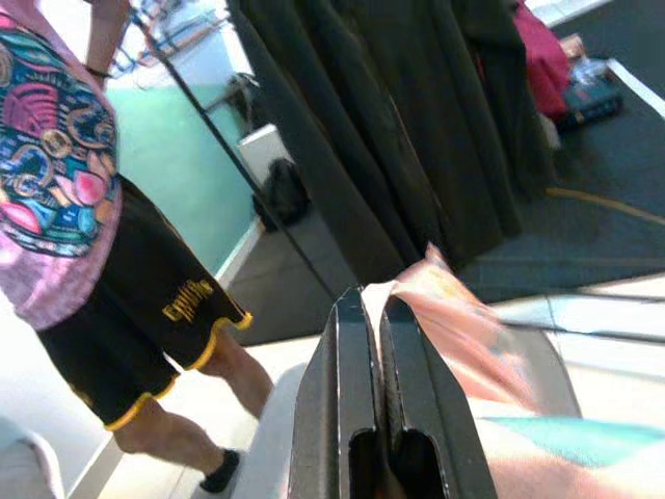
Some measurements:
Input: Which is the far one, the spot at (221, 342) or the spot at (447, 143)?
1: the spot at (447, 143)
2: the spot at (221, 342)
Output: 2
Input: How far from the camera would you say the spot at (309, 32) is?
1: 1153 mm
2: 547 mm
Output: 2
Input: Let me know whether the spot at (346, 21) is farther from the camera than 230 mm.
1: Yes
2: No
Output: 1
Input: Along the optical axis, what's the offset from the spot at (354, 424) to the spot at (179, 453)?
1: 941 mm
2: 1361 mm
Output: 1
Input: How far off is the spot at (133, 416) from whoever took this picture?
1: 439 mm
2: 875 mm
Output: 2
